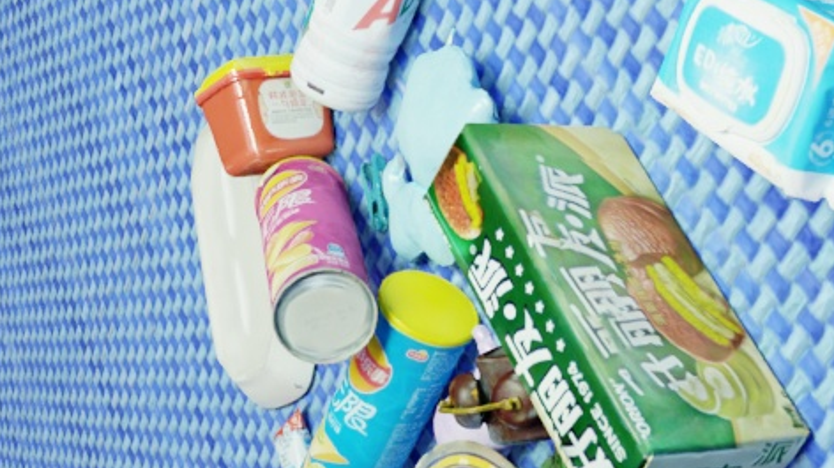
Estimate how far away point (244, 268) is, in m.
1.31
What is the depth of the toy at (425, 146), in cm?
108.0
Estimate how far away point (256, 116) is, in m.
1.19
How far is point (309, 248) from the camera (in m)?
1.09
